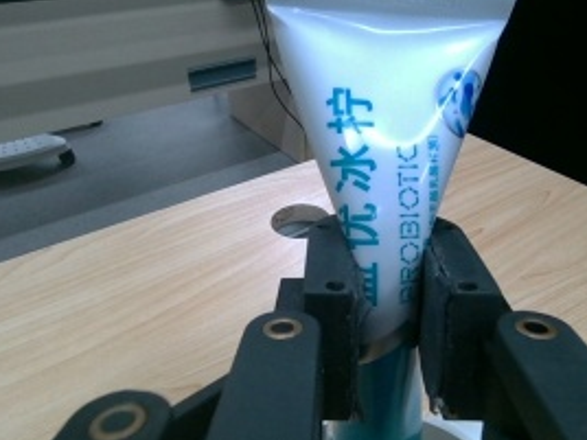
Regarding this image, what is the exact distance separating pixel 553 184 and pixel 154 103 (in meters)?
1.152

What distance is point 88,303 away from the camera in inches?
13.01

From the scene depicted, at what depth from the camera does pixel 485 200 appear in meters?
0.411

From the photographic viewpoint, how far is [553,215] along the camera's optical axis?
0.386 m

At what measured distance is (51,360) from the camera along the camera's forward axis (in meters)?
0.292

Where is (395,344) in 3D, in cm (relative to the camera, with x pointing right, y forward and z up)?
(2.0, 9.2, -2.5)

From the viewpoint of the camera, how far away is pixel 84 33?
3.877ft

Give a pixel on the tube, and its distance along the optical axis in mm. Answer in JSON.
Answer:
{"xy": [380, 154], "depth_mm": 81}

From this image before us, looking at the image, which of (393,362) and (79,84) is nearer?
(393,362)

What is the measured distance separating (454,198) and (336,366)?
0.367 metres

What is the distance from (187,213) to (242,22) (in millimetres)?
1088

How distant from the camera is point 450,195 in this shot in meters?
0.420

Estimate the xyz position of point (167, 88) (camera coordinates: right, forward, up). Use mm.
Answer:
(-343, 1347, 362)

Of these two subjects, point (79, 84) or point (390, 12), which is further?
point (79, 84)

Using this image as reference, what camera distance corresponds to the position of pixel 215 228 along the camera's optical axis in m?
0.396

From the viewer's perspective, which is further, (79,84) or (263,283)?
(79,84)

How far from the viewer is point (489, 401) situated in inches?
2.84

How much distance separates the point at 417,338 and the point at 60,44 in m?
1.294
